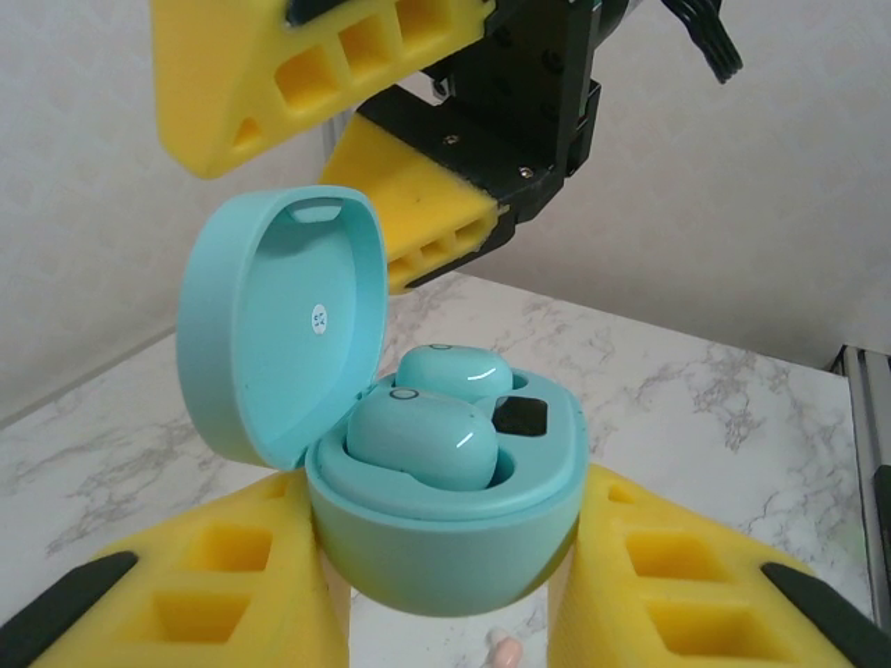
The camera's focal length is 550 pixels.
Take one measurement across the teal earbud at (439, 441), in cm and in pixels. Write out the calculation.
Real size ~ 2.2 cm
Edge pixels: (348, 418), (497, 456)
Size in the image = sqrt((497 - 348)**2 + (456 - 418)**2) = 154 px
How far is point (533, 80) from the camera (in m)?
0.14
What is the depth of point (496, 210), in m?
0.16
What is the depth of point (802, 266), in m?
0.64
